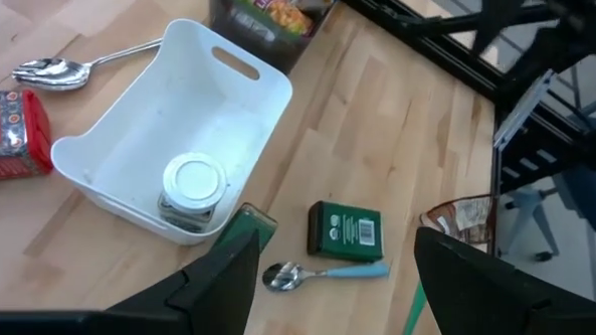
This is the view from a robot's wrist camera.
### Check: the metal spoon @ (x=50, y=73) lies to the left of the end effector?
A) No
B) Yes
B

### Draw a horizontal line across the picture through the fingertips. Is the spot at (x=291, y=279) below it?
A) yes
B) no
A

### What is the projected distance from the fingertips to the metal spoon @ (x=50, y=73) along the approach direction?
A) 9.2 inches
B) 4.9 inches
A

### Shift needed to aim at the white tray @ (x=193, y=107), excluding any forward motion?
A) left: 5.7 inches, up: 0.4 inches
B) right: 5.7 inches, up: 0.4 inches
A

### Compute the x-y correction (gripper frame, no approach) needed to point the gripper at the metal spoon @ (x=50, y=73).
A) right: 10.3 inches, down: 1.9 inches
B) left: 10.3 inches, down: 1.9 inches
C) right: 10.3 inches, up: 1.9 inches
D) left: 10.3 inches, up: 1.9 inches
D

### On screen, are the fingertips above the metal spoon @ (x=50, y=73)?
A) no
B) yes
A

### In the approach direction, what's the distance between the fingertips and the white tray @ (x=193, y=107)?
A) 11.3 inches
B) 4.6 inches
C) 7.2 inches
A

